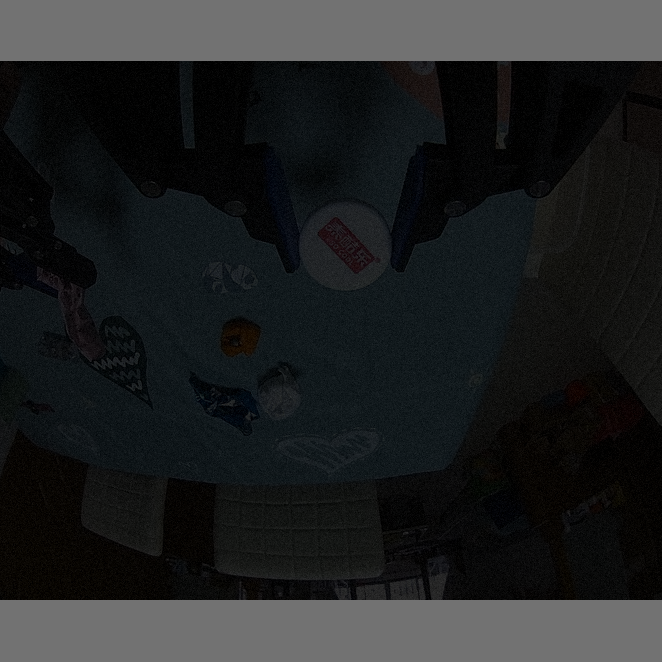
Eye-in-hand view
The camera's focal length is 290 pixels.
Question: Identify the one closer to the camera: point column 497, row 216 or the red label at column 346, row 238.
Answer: the red label at column 346, row 238

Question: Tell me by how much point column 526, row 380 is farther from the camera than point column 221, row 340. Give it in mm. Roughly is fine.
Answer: about 1292 millimeters

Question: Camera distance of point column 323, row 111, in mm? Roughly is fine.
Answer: about 152 millimeters

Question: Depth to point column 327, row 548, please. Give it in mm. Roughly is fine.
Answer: about 498 millimeters

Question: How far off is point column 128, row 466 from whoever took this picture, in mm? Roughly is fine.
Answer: about 512 millimeters

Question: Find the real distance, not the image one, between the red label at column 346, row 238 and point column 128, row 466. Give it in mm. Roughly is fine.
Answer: about 732 millimeters

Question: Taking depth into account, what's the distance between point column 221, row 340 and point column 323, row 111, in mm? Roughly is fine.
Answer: about 217 millimeters

